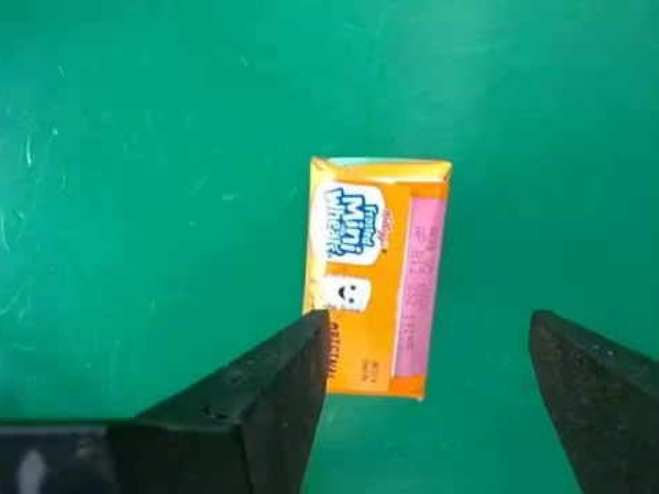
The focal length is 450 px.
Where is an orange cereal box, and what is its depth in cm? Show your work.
Location: (376, 275)
Opposite edges: (367, 394), (381, 158)
Size in the image = sqrt((381 - 367)^2 + (394 - 158)^2) = 236 px
Actual size: about 7.1 cm
Distance from the camera = focal length * actual size / size in the image = 450 * 7.1 / 236 = 13.5 cm
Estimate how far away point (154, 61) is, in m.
0.232
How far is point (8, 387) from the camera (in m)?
0.260
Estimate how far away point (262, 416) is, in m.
0.065
